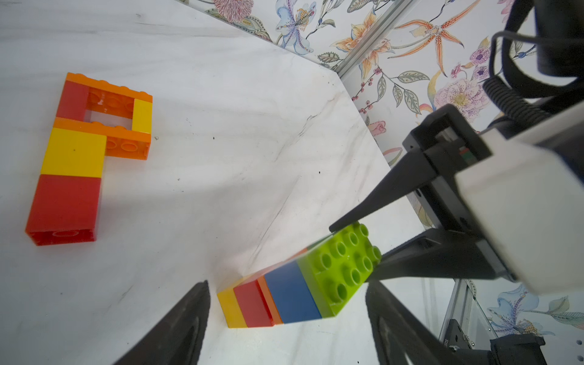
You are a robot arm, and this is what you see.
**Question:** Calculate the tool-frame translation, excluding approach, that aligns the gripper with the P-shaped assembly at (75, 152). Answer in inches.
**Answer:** Left: 6.5 inches, up: 1.3 inches.

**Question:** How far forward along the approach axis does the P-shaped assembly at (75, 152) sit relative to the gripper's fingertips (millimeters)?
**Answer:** About 88 millimeters.

